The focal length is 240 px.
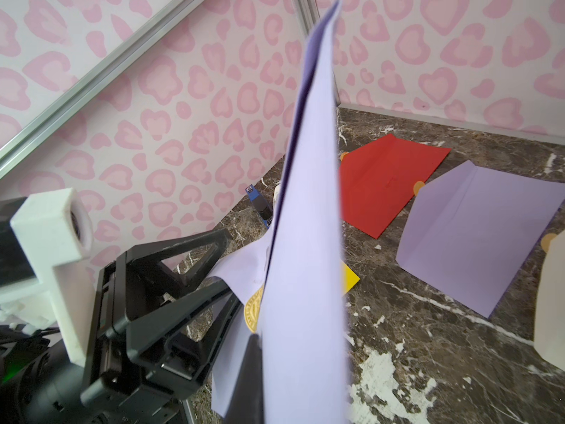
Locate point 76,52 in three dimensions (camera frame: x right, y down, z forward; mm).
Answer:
(-364, -263, 384)

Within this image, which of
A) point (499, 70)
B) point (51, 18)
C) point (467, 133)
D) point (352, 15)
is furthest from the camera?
point (352, 15)

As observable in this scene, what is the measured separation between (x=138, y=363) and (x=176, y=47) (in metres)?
0.55

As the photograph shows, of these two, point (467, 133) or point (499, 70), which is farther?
point (467, 133)

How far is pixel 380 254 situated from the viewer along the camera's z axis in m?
0.42

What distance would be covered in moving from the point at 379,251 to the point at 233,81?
0.48m

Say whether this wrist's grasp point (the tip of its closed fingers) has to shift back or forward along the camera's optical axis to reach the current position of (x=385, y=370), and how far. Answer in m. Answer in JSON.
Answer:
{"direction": "back", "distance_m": 0.018}

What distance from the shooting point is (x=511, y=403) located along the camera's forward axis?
10.98 inches

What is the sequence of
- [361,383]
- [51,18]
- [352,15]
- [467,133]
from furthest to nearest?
[352,15]
[467,133]
[51,18]
[361,383]

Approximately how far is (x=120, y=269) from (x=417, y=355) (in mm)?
365

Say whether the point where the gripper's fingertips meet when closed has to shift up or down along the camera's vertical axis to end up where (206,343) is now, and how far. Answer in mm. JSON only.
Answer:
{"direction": "down", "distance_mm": 34}

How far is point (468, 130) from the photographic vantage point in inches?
19.51

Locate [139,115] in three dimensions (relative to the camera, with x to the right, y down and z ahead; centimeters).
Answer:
(-30.8, -19.3, 48.2)

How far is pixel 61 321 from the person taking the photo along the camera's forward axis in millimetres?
112

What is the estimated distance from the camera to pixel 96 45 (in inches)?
15.63

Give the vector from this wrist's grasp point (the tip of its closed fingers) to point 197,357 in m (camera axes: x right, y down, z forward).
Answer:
(-0.048, 0.039, 0.058)

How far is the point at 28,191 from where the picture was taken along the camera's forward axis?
0.42 meters

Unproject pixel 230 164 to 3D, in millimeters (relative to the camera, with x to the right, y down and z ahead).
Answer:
(-148, -125, 658)

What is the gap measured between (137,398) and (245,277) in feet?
0.31

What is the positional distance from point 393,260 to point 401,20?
0.43 m

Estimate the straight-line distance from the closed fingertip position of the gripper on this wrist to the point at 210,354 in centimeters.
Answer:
8.4

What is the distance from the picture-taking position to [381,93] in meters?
0.63

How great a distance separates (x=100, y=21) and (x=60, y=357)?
19.85 inches

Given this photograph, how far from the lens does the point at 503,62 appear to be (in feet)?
1.38

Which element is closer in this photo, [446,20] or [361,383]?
[361,383]

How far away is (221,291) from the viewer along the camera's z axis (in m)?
0.15

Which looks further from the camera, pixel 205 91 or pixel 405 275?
pixel 205 91
